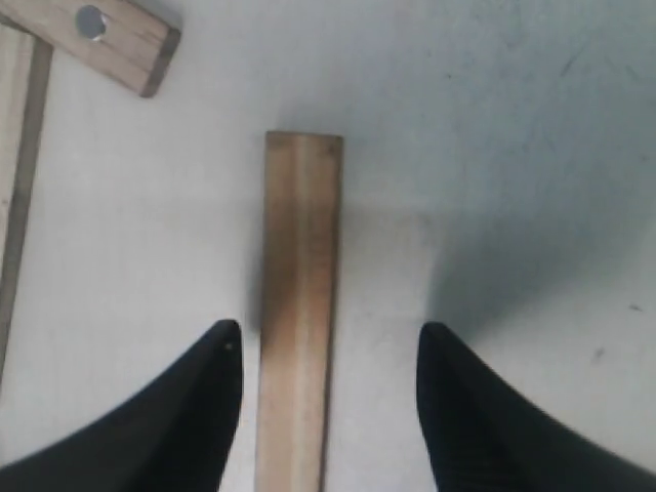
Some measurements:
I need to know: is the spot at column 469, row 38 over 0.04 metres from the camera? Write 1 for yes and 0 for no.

1

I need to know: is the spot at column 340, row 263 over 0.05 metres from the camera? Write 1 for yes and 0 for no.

1

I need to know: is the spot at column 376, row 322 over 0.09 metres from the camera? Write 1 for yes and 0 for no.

1

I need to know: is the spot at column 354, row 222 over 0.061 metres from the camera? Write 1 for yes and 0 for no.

1

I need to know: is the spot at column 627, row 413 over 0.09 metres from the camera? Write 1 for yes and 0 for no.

1

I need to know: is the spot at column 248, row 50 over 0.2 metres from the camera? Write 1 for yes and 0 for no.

0

